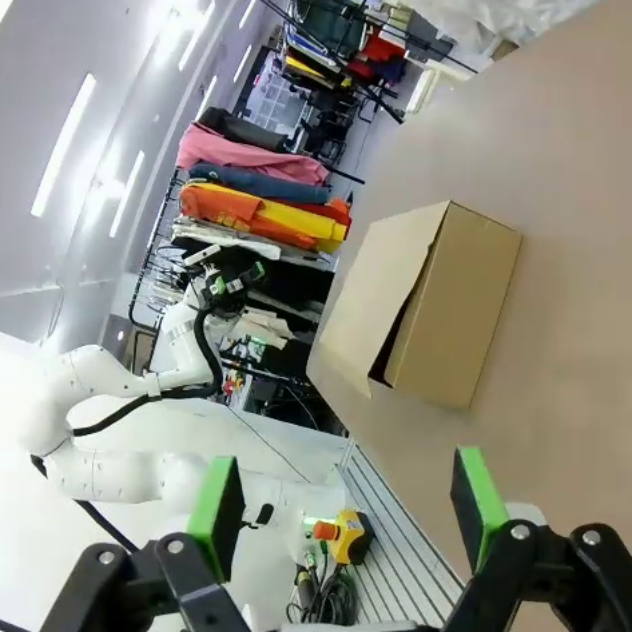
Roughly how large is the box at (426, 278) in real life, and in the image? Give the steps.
True size ≈ 17.8 cm
Opposite edges: (390, 384), (453, 203)
Size in the image = √((453 - 390)² + (384 - 203)²) = 192 px
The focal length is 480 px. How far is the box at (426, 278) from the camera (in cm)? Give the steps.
Depth = focal length · true size / size in the image = 480 · 17.8 / 192 = 44.5 cm
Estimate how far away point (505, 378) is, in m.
0.41
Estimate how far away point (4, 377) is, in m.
1.67
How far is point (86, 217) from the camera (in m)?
4.06
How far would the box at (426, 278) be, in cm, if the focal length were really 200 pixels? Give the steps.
Depth = focal length · true size / size in the image = 200 · 17.8 / 192 = 18.5 cm
